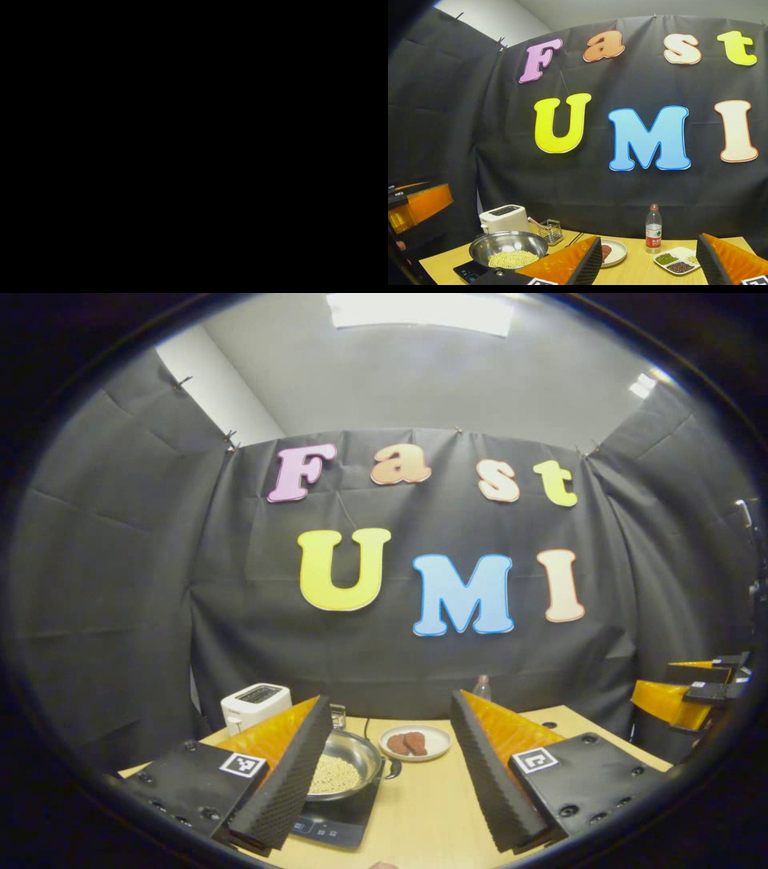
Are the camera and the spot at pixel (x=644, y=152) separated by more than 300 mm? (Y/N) Y.
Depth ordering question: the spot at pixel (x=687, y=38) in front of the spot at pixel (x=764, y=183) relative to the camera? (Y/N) N.
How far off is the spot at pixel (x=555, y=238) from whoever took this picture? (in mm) Approx. 727 mm.
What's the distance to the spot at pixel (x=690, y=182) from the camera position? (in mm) Approx. 638 mm.
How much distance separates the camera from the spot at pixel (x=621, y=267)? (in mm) Approx. 505 mm.
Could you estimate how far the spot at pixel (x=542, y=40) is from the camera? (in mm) Approx. 1115 mm.
